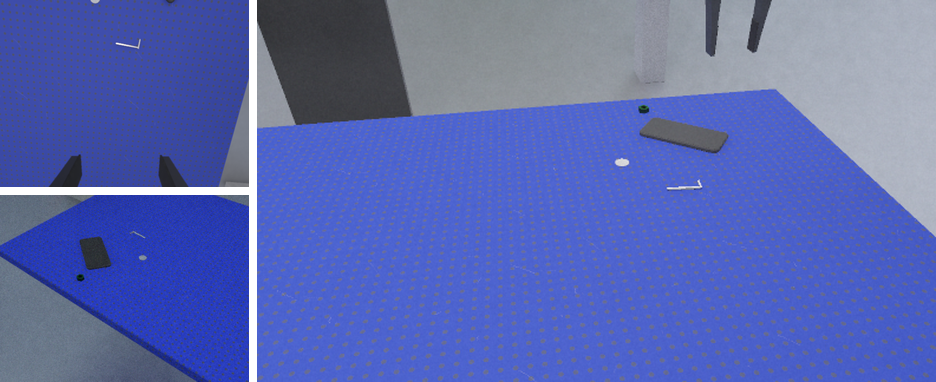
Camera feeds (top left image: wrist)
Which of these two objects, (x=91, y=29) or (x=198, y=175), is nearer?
(x=91, y=29)

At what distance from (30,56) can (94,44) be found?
16.1cm

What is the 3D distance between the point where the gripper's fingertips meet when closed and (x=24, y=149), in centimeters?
42.6

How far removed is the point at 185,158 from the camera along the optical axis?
380 mm

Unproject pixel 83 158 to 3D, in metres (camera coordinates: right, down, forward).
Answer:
(-0.120, 0.190, 0.381)

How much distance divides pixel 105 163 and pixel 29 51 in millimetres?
361

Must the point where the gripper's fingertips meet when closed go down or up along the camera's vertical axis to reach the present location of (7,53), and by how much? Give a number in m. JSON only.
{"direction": "up", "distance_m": 0.142}

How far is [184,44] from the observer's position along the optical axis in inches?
12.51

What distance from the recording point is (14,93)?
34.3cm

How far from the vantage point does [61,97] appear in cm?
34.5

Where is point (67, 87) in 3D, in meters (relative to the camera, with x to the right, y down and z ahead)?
(-0.148, -0.016, 0.339)

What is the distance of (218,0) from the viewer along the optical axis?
0.980ft

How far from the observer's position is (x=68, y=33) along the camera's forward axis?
31.3 cm

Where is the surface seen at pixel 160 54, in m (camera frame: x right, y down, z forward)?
(0.088, -0.095, 0.323)

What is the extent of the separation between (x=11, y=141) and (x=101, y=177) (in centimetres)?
27.6

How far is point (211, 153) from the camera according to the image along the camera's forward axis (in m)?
0.377

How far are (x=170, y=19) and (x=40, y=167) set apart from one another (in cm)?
53.4

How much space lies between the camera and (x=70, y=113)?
0.354 m

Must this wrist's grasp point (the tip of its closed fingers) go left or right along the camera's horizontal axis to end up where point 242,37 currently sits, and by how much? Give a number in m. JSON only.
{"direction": "right", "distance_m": 0.287}

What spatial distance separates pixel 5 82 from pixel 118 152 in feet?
1.150

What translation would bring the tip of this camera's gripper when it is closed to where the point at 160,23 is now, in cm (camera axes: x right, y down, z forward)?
(8.8, -20.9, 22.8)

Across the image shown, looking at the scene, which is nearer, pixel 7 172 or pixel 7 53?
pixel 7 53

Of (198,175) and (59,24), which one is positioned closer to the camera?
(59,24)

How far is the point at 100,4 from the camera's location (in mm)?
301

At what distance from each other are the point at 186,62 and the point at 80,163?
32.9 centimetres
